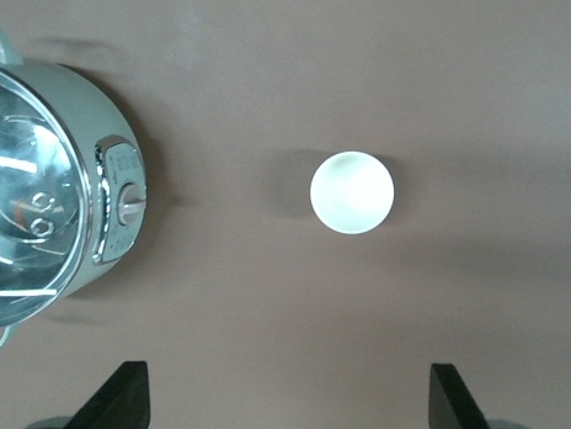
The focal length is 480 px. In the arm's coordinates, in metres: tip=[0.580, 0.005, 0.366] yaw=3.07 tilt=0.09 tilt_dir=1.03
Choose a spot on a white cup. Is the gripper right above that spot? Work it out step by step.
White cup: at (351, 192)
Spot straight below the gripper: (323, 209)
Error right in the picture ≈ 0.029 m
Error up in the picture ≈ 0.026 m
Picture right, in the arm's axes = (cos(yaw), sin(yaw)) = (cos(3.07), sin(3.07)) = (-0.997, 0.072)
Picture up, in the arm's axes = (-sin(yaw), cos(yaw)) = (-0.072, -0.997)
Move = error right · picture right + error up · picture up = 0.029 · (-0.997, 0.072) + 0.026 · (-0.072, -0.997) = (-0.031, -0.024) m
Goal = tip + move = (0.580, 0.005) + (-0.031, -0.024) = (0.549, -0.019) m
Length of the move = √((-0.031)² + (-0.024)²) = 0.039 m
Lined up (within 0.02 m)? 0.039 ≥ 0.02, so no
